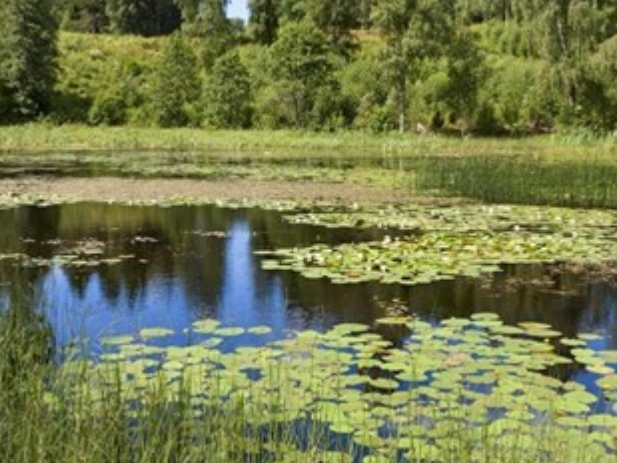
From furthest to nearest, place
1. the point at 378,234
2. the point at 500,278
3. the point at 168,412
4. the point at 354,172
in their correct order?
the point at 354,172, the point at 378,234, the point at 500,278, the point at 168,412

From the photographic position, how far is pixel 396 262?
34.3ft

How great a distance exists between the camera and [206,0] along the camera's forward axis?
57575 mm

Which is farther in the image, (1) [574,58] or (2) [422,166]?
(1) [574,58]

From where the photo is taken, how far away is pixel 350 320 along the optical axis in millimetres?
8067

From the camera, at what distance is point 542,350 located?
22.9 ft

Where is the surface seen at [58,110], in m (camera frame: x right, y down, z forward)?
(-13.77, -6.69, 46.69)

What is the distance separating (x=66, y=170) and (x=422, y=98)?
72.3 feet

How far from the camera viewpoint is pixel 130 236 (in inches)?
519

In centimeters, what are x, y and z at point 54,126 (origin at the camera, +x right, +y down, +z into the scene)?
(-1275, -529, 4263)

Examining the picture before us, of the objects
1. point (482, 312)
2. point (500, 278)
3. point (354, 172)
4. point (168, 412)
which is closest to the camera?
point (168, 412)

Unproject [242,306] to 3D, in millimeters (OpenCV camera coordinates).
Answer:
(-678, 770, 8785)

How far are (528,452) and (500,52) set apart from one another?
51.0 m

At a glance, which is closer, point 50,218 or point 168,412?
point 168,412

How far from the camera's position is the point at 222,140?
120 ft

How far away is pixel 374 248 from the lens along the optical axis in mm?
11379

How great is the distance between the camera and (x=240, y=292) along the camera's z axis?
31.1ft

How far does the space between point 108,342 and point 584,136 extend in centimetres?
3230

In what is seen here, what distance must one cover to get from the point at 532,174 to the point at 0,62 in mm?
35599

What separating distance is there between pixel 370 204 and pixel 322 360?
1007 centimetres

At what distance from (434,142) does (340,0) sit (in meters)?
25.6

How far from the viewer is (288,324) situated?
794 cm

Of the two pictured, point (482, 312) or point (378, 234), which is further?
point (378, 234)
